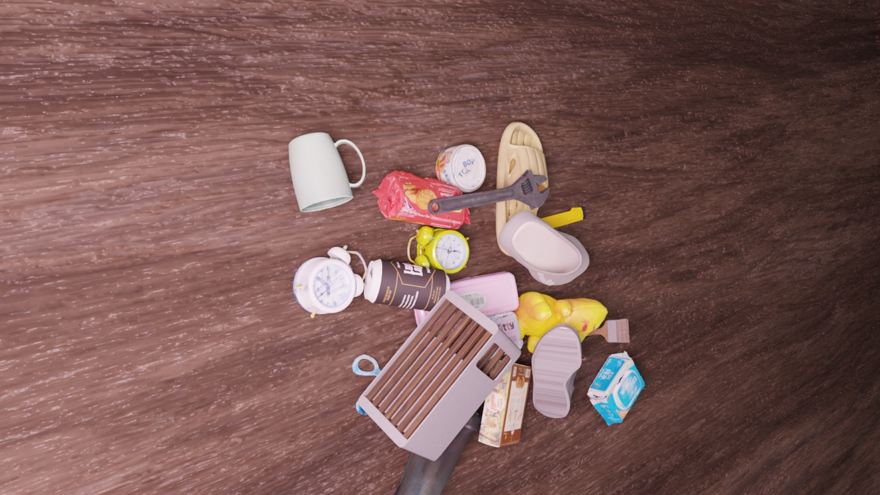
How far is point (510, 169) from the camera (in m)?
1.16
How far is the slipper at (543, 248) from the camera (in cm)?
119.4
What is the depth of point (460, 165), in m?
1.11
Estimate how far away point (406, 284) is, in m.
0.99
